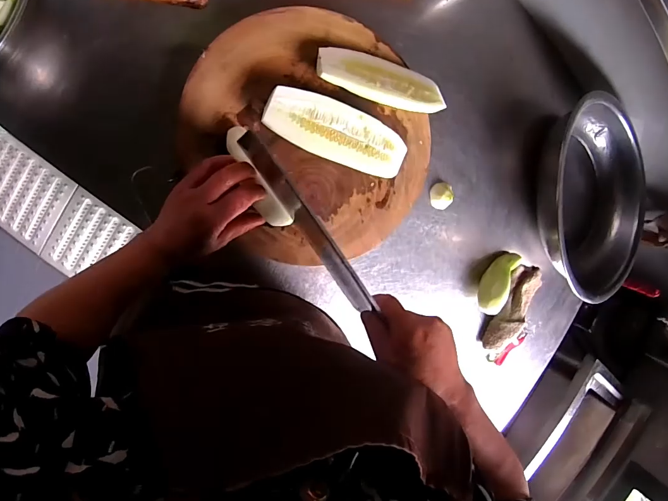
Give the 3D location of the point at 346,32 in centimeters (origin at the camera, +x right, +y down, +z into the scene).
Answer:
(2.9, -28.1, 44.9)

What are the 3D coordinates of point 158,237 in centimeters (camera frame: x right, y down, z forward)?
(-17.8, -1.3, 36.9)

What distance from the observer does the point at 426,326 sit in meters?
0.341

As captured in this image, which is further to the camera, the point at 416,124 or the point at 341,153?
the point at 416,124

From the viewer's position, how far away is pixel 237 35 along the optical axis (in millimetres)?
399

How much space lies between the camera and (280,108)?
1.338 ft

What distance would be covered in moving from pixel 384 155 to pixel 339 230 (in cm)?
11.1

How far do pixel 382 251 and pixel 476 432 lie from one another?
12.23 inches

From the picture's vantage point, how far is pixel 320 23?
1.421 ft

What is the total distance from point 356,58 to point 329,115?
3.48 inches

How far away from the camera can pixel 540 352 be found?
2.626ft

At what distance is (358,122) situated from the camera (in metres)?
0.442

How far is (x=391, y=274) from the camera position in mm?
589

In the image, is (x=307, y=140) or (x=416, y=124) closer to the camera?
(x=307, y=140)

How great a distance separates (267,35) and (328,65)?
0.270 feet

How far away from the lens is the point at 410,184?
1.717ft

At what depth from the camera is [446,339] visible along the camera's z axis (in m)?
0.357

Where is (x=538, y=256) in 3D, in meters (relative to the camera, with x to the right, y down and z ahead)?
(0.428, 0.015, 0.722)

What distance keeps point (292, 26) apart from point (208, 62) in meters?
0.115

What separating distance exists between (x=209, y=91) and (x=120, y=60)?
0.137 m
